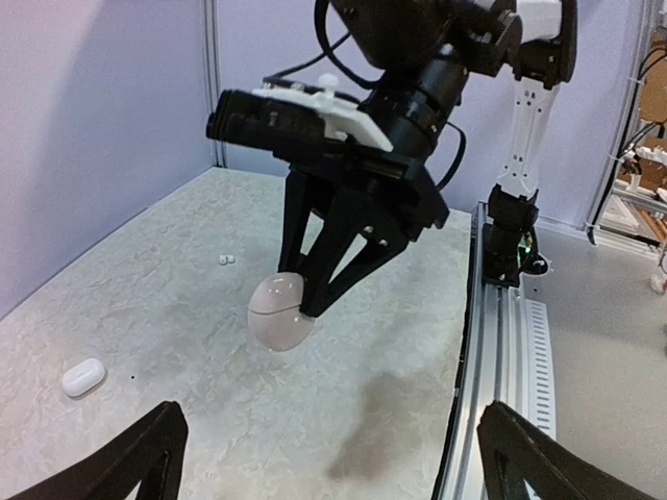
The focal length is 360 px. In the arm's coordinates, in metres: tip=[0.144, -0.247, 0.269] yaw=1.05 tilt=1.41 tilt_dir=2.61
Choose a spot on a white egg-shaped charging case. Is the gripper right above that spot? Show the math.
White egg-shaped charging case: at (279, 311)
Where the gripper would land: below the picture
Offset right in the picture ≈ -0.028 m
Offset up in the picture ≈ 0.097 m
Picture right, in the arm's axes = (cos(yaw), sin(yaw)) = (cos(1.05), sin(1.05)) = (0.498, 0.867)
Picture up, in the arm's axes = (-sin(yaw), cos(yaw)) = (-0.867, 0.498)
Move = offset right · picture right + offset up · picture up = -0.028 · (0.498, 0.867) + 0.097 · (-0.867, 0.498) = (-0.098, 0.024) m
Target = tip + move = (0.144, -0.247) + (-0.098, 0.024) = (0.046, -0.223) m
Length of the move = √((-0.098)² + 0.024²) = 0.101 m
Lined up (within 0.02 m)? 0.101 ≥ 0.02, so no
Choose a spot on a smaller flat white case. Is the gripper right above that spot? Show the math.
Smaller flat white case: at (82, 377)
Where the gripper would land: below the picture
Offset right in the picture ≈ -0.303 m
Offset up in the picture ≈ 0.150 m
Picture right, in the arm's axes = (cos(yaw), sin(yaw)) = (cos(1.05), sin(1.05)) = (0.498, 0.867)
Picture up, in the arm's axes = (-sin(yaw), cos(yaw)) = (-0.867, 0.498)
Move = offset right · picture right + offset up · picture up = -0.303 · (0.498, 0.867) + 0.150 · (-0.867, 0.498) = (-0.281, -0.188) m
Target = tip + move = (0.144, -0.247) + (-0.281, -0.188) = (-0.137, -0.435) m
Length of the move = √((-0.281)² + (-0.188)²) = 0.338 m
Lined up (within 0.02 m)? 0.338 ≥ 0.02, so no
